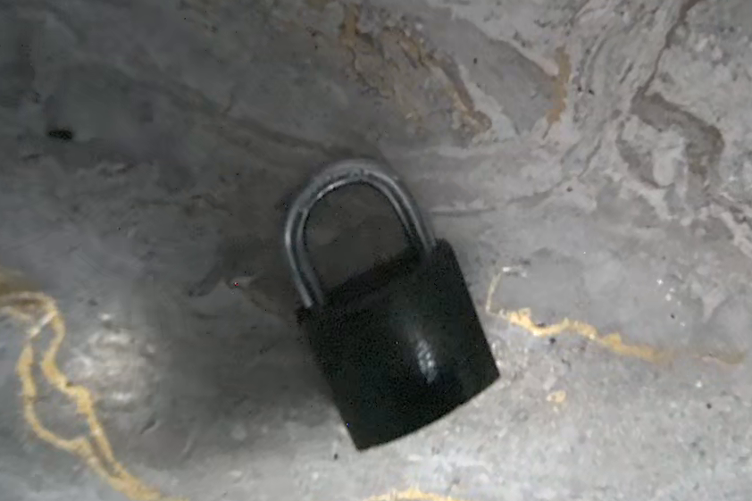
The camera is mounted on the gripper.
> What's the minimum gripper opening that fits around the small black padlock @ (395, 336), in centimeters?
about 3.1 cm
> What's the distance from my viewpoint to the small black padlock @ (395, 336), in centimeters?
about 11.0 cm
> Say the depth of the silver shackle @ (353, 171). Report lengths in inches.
about 4.5 in
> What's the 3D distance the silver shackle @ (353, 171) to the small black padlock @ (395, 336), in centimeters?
about 3.0 cm
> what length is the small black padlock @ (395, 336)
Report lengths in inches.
about 1.9 in
